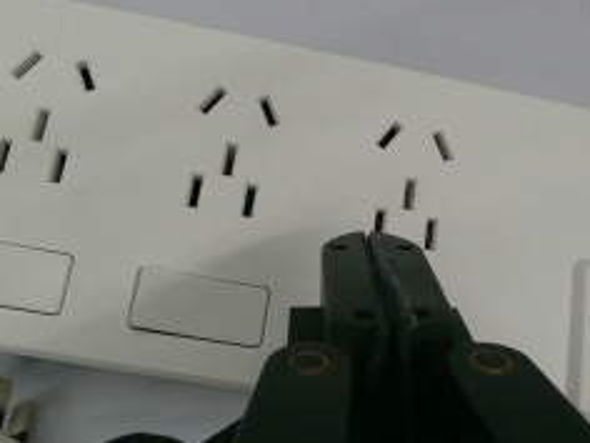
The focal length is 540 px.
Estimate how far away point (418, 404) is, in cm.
7.9
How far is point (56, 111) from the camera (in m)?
0.13
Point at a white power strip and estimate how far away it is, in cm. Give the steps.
Position in the image: (88, 168)
Edges: (227, 383), (281, 45)
Size in the image = sqrt((281 - 227)**2 + (383 - 45)**2) = 342 px
Actual size ~ 8.4 cm
Depth = focal length * actual size / size in the image = 540 * 8.4 / 342 = 13.3 cm
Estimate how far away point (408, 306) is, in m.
0.08
